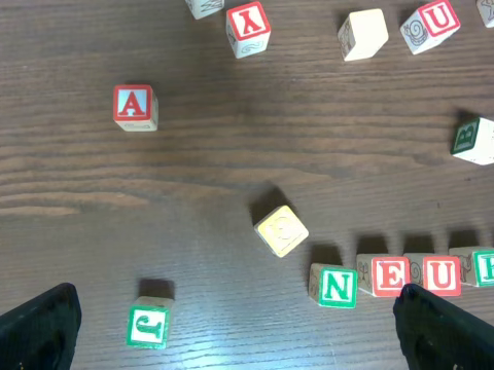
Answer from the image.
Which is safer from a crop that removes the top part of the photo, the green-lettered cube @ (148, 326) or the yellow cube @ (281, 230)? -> The green-lettered cube
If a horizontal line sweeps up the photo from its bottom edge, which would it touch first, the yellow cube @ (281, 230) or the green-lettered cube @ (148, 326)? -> The green-lettered cube
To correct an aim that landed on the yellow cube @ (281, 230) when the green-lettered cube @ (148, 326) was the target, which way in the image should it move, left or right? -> Left
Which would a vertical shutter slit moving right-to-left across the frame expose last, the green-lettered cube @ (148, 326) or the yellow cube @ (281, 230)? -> The green-lettered cube
